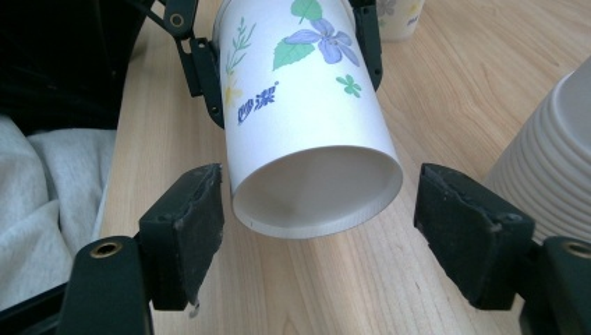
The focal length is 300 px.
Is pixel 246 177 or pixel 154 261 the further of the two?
pixel 246 177

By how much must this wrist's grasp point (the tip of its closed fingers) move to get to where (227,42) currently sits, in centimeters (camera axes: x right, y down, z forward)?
(-3.5, -5.7, 0.5)

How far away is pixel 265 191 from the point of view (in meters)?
0.10

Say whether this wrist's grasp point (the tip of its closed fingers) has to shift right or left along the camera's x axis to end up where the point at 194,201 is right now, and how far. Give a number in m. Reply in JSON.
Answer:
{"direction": "left", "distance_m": 0.034}

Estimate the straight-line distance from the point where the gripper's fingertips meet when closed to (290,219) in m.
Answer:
0.02

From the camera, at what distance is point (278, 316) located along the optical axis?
0.18m

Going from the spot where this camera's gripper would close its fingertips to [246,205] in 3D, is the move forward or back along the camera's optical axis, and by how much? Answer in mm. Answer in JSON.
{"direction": "back", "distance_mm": 24}

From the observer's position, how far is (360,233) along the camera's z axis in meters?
0.20

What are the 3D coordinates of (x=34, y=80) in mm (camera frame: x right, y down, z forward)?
(-231, -78, 267)

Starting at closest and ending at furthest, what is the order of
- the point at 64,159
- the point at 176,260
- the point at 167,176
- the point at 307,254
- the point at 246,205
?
the point at 176,260 → the point at 246,205 → the point at 307,254 → the point at 167,176 → the point at 64,159

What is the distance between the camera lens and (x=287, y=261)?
7.88 inches

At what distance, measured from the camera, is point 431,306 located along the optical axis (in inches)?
6.92

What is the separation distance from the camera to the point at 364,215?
11.5 centimetres

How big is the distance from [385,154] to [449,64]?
250 mm

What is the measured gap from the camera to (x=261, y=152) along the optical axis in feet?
0.29

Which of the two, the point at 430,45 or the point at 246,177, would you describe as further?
the point at 430,45

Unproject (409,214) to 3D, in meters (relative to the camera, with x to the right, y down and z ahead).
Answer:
(0.080, 0.032, 0.208)

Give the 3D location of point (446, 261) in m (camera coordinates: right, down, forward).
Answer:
(0.042, 0.026, 0.083)

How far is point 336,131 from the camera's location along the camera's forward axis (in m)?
0.09

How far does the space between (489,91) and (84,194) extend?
1.199 feet

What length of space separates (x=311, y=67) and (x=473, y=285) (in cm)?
7.4

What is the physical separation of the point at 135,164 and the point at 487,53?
34.3 centimetres

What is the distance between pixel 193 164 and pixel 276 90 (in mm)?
181

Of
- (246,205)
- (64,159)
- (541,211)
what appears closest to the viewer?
(246,205)

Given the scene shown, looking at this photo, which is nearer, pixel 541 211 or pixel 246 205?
pixel 246 205

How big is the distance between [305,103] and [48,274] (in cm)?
22.9

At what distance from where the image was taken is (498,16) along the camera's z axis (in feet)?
1.05
